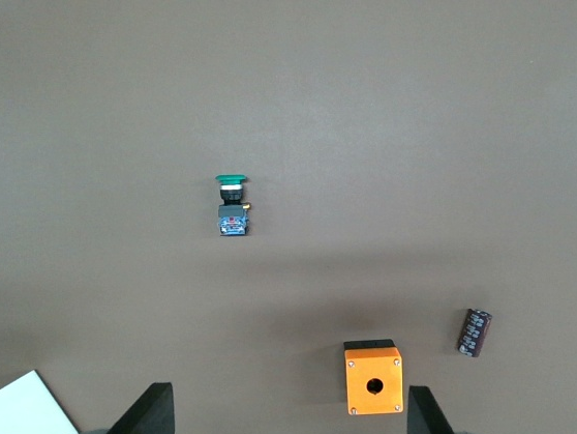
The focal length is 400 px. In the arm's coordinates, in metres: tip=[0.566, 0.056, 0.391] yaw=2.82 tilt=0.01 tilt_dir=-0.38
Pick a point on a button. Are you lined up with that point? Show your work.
Button: pixel (232, 207)
Spot straight below the gripper: (314, 260)
Error right in the picture ≈ -0.105 m
Error up in the picture ≈ 0.074 m
Picture right, in the arm's axes = (cos(yaw), sin(yaw)) = (cos(2.82), sin(2.82)) = (-0.949, 0.316)
Picture up, in the arm's axes = (-sin(yaw), cos(yaw)) = (-0.316, -0.949)
Move = error right × picture right + error up × picture up = -0.105 × (-0.949, 0.316) + 0.074 × (-0.316, -0.949) = (0.076, -0.103) m
Goal = tip + move = (0.566, 0.056) + (0.076, -0.103) = (0.642, -0.047) m
Distance to move = √(0.076² + (-0.103)²) = 0.128 m
Lined up (within 0.02 m)? 0.128 ≥ 0.02, so no
